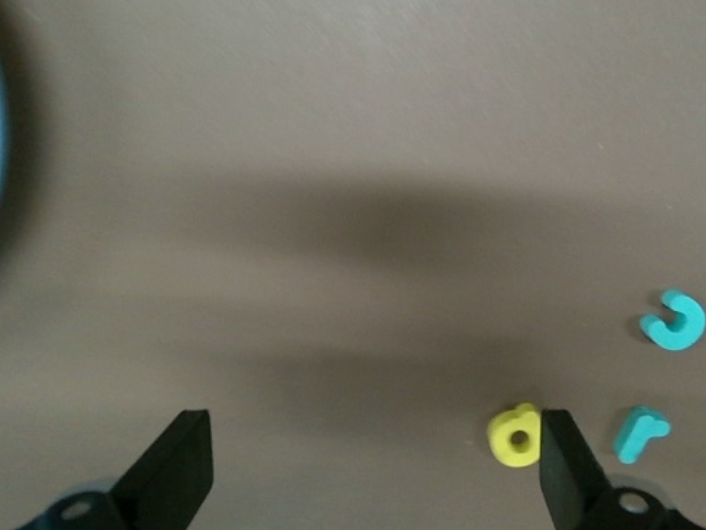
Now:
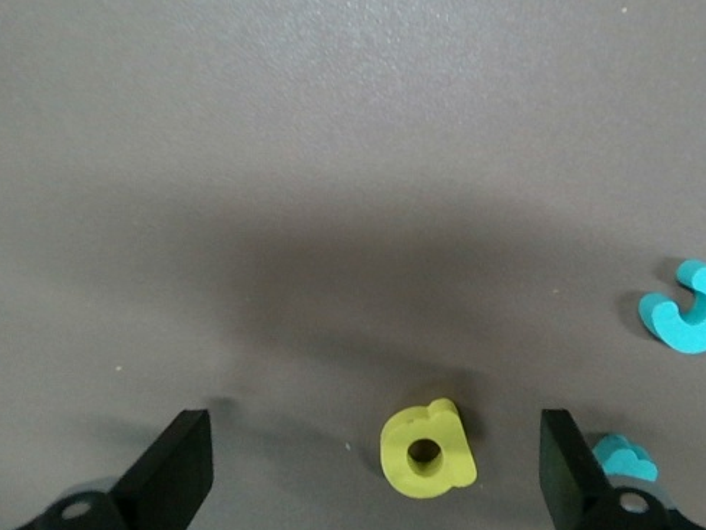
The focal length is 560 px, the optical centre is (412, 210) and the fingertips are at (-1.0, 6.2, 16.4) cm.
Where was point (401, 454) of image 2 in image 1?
[504, 441]
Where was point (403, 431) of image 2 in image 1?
[503, 427]
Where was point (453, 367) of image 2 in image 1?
[529, 382]
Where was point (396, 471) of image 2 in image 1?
[502, 453]
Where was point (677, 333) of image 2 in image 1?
[666, 338]
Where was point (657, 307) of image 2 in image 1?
[651, 324]
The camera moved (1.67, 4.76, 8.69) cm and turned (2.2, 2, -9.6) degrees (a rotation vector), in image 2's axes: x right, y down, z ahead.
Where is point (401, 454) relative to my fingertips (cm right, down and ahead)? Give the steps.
In image 1: (504, 441)
Lens distortion: small
Without the rotation = (504, 441) rotated by (-2.2, -2, 9.6) degrees = (443, 476)
Disparity in x = 443 − 401 = 42 px
Pixels from centre = 443 − 412 = 31 px
Depth = (focal length × move right − pixels from centre × move ahead) / disparity = (560 × 1.67 − 31 × 8.69) / 42 = (935.2 − 269.39) / 42 = 665.81 / 42 = 15.9 cm
Right of the camera = (x − centre x) × depth / focal length = (401 − 412) × 15.9 / 560 = -0.3 cm
Down from the camera = (y − centre y) × depth / focal length = (454 − 210) × 15.9 / 560 = 6.9 cm
From the fingertips = (right, down, depth) − fingertips = (-0.3, 6.9, 15.9) − (-1.0, 6.2, 16.4) = (0.7, 0.7, -0.5) cm
Is that point where the fingertips would close? yes
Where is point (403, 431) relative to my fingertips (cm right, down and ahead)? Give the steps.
In image 1: (503, 427)
Lens distortion: small
Without the rotation = (503, 427) rotated by (-2.2, -2, 9.6) degrees = (445, 462)
Disparity in x = 445 − 403 = 42 px
Pixels from centre = 445 − 412 = 33 px
Depth = (focal length × move right − pixels from centre × move ahead) / disparity = (560 × 1.67 − 33 × 8.69) / 42 = (935.2 − 286.77) / 42 = 648.43 / 42 = 15.4 cm
Right of the camera = (x − centre x) × depth / focal length = (403 − 412) × 15.4 / 560 = -0.2 cm
Down from the camera = (y − centre y) × depth / focal length = (431 − 210) × 15.4 / 560 = 6.1 cm
From the fingertips = (right, down, depth) − fingertips = (-0.2, 6.1, 15.4) − (-1.0, 6.2, 16.4) = (0.8, -0.1, -1.0) cm
Is that point where the fingertips would close? yes
